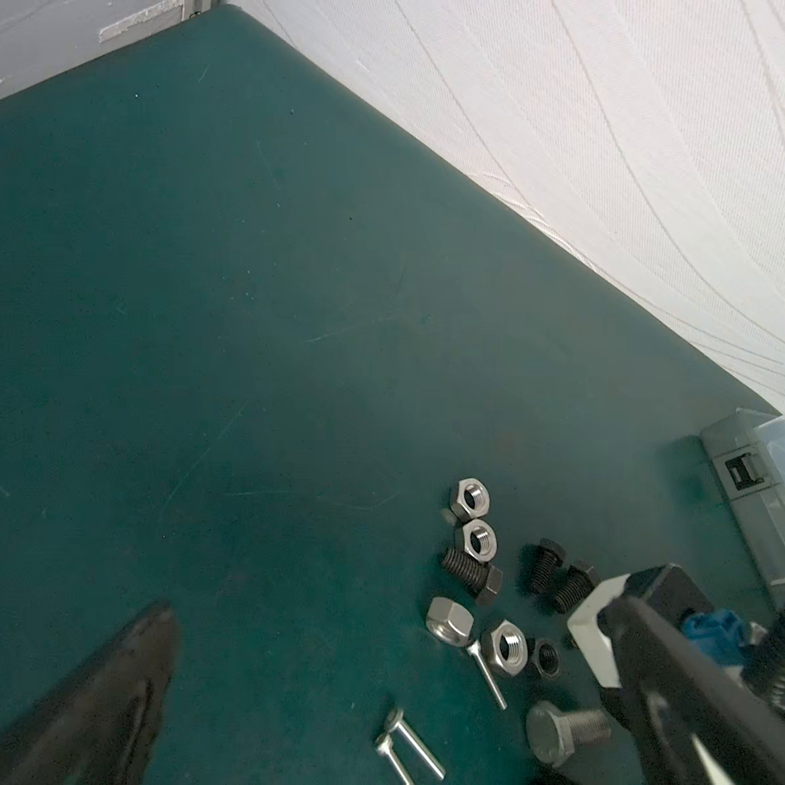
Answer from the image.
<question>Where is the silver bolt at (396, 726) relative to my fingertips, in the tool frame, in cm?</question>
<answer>Go 0.5 cm right, 14.9 cm down and 5.9 cm forward.</answer>
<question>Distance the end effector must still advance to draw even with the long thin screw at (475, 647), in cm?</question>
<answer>Around 9.6 cm forward.</answer>
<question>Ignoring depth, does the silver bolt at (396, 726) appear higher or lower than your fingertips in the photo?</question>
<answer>The silver bolt at (396, 726) is lower in the photo.</answer>
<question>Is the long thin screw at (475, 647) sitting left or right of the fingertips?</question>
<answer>Right, as far as I can tell.</answer>
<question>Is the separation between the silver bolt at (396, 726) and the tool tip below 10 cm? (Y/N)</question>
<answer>N</answer>
